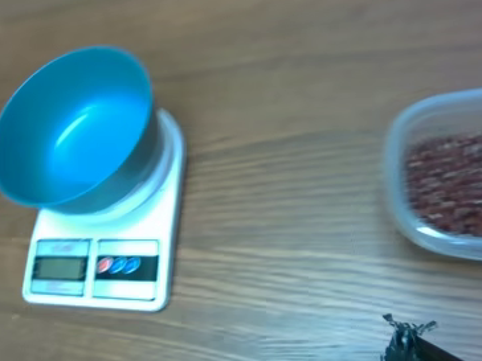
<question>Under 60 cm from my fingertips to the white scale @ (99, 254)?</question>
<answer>yes</answer>
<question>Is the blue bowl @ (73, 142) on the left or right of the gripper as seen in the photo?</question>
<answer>left</answer>
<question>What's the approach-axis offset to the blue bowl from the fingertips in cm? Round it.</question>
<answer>36 cm</answer>
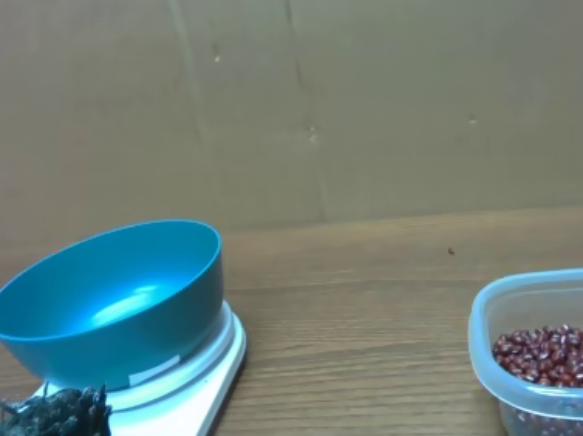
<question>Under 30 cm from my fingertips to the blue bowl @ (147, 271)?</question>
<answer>no</answer>
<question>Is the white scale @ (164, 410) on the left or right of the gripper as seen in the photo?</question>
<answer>left</answer>
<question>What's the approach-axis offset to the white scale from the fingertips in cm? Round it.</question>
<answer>19 cm</answer>
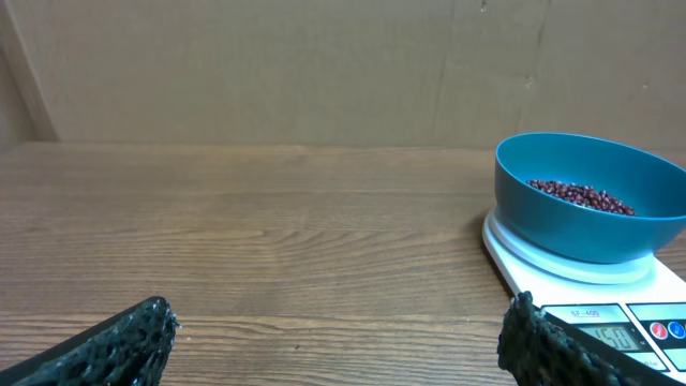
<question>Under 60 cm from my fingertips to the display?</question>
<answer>yes</answer>
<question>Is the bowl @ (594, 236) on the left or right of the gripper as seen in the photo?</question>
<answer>right</answer>
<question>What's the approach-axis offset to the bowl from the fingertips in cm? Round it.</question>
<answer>16 cm</answer>
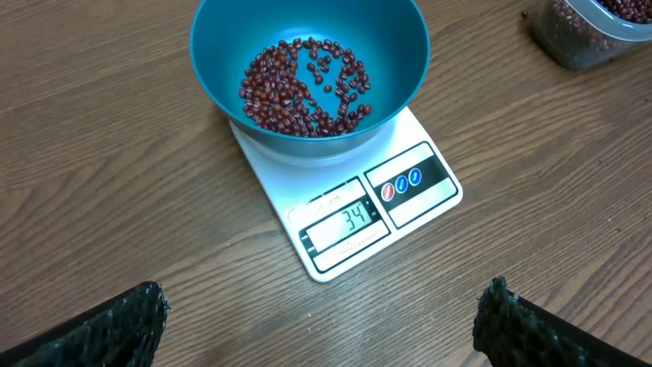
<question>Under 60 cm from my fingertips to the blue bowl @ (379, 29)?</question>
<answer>yes</answer>
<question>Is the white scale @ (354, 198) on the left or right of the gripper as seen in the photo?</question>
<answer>right</answer>
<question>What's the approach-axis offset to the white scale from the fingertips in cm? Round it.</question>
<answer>17 cm</answer>
